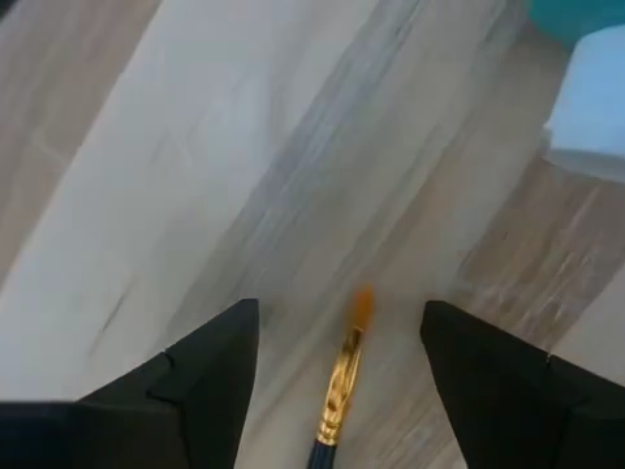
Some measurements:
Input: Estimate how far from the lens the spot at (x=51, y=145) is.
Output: 94 millimeters
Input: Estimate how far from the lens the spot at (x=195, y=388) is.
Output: 61 millimeters
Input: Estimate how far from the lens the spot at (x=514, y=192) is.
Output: 88 millimeters
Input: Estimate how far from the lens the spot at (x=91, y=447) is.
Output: 36 millimeters
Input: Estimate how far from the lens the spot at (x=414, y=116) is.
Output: 87 millimeters
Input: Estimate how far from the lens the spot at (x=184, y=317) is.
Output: 99 millimeters
